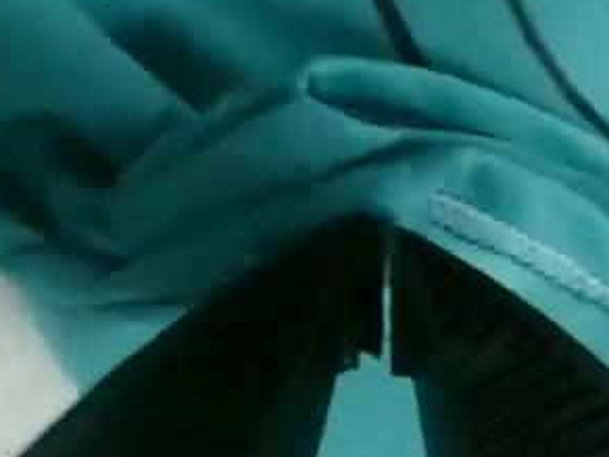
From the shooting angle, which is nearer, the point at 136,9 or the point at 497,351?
the point at 497,351

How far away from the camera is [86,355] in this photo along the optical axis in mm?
142

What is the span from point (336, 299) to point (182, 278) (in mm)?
28

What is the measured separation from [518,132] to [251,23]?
0.045 meters

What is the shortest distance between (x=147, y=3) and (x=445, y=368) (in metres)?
0.067

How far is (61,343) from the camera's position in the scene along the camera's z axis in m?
0.142

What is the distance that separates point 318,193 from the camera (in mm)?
136

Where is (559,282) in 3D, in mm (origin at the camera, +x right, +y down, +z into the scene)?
(42, 9, 152)

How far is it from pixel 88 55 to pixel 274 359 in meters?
0.050

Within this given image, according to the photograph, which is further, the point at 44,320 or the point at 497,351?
the point at 44,320

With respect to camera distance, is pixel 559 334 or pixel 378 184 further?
pixel 378 184

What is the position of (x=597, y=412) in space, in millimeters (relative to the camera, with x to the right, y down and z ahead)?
(30, 19, 95)

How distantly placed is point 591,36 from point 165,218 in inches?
2.87

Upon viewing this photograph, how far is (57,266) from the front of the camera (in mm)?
136

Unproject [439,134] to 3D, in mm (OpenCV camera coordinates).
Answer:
(20, -14, 141)

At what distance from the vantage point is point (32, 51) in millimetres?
127

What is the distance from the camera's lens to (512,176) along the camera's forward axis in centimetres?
14.4

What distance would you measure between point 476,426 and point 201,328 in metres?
0.035

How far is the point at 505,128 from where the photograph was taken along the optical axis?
0.474 feet

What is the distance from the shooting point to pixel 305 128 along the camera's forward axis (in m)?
0.133

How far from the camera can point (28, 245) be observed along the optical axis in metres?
0.135
